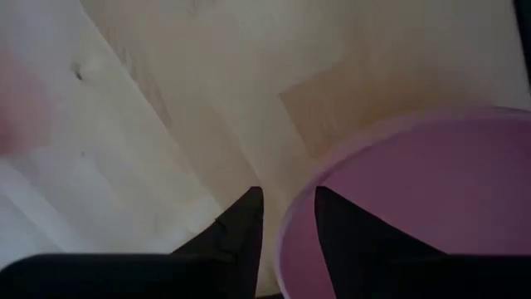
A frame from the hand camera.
**Question:** how much the gripper must go left-right, up-down and front-back for touching the pink bowl at (416, 208)? (in centimeters)
**Answer:** 8.3 centimeters to the right / 3.5 centimeters down / 5.0 centimeters forward

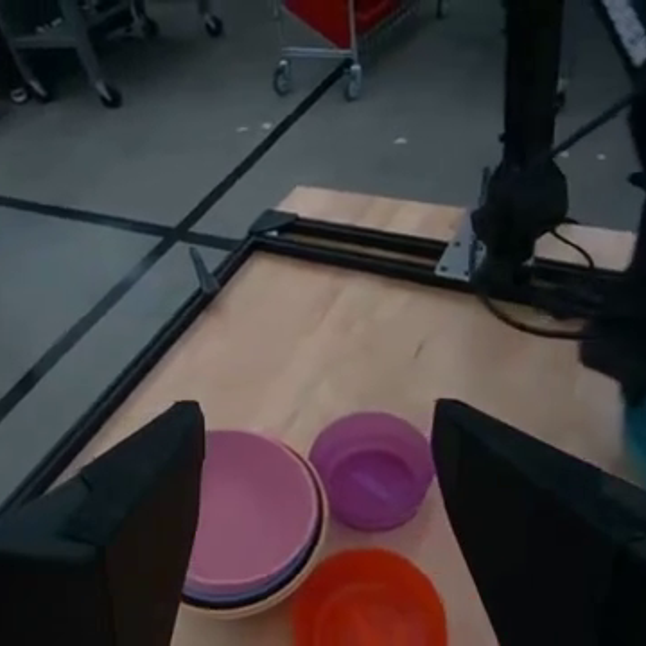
**Question:** how much the gripper must go left-right, up-down and front-back for touching the pink bowl at (243, 521)? (in centimeters)
**Answer:** 3.4 centimeters to the left / 25.2 centimeters down / 29.3 centimeters forward

